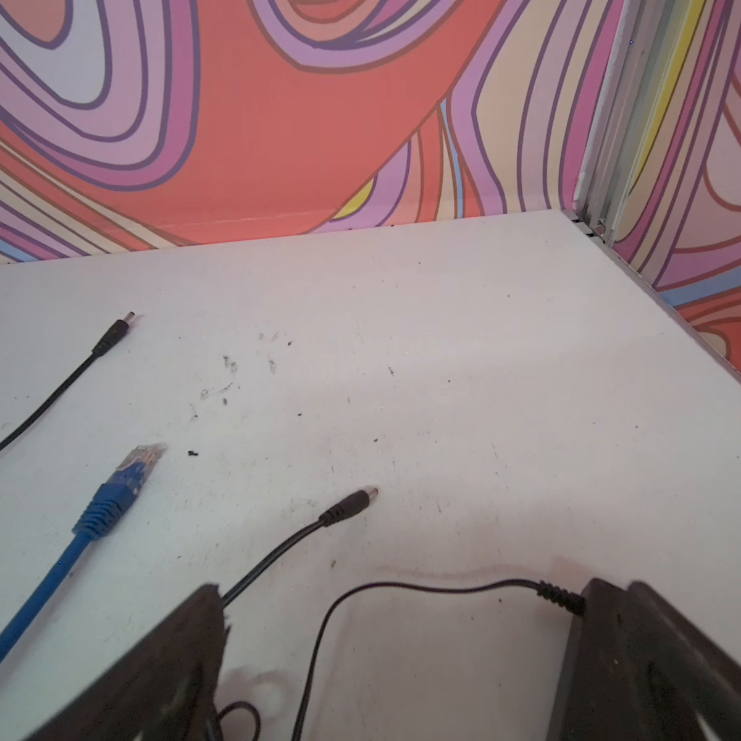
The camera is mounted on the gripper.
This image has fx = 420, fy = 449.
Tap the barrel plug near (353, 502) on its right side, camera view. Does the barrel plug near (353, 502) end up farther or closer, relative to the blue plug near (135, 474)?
Closer
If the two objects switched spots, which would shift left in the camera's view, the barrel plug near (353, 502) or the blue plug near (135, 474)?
The barrel plug
